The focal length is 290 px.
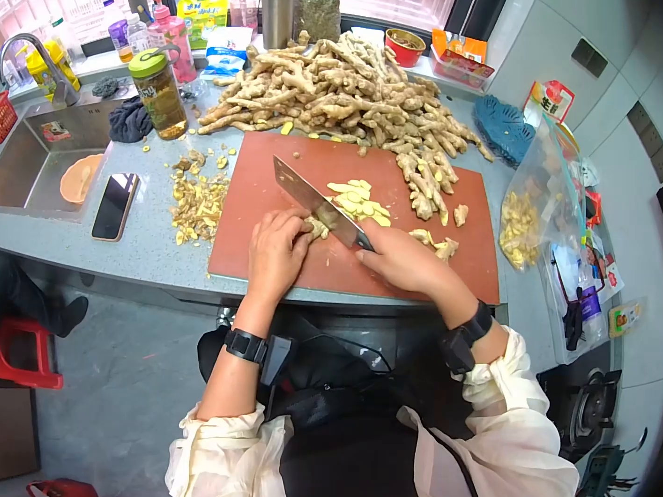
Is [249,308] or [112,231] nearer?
[249,308]

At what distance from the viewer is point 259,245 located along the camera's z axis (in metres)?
0.400

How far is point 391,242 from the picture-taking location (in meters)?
0.352

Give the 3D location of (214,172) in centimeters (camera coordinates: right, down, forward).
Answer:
(-21.7, -14.3, 49.5)

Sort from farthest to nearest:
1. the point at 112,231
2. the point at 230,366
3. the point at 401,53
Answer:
the point at 401,53 → the point at 112,231 → the point at 230,366

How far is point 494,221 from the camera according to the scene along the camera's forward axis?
1.834 ft

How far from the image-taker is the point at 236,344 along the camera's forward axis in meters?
0.348

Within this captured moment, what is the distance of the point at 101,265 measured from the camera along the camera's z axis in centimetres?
39.8

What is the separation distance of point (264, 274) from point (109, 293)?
1.168m

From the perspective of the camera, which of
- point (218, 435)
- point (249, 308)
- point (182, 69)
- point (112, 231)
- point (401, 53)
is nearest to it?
point (218, 435)

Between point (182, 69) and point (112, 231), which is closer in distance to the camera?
point (112, 231)

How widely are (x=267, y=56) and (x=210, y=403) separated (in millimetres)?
661

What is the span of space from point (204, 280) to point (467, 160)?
627mm

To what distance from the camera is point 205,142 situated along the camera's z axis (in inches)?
20.60

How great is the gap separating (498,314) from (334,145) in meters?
0.491

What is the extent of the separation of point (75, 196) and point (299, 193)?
74.1 centimetres

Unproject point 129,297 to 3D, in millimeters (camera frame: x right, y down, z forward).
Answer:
(-934, 253, 1095)

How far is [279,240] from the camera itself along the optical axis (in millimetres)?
390

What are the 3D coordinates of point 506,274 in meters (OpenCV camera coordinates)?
(0.373, 0.059, 0.524)

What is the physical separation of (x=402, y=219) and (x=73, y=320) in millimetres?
1541

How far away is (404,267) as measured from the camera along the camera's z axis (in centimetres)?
34.1

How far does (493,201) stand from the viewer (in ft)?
1.912

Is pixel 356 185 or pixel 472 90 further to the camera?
pixel 472 90
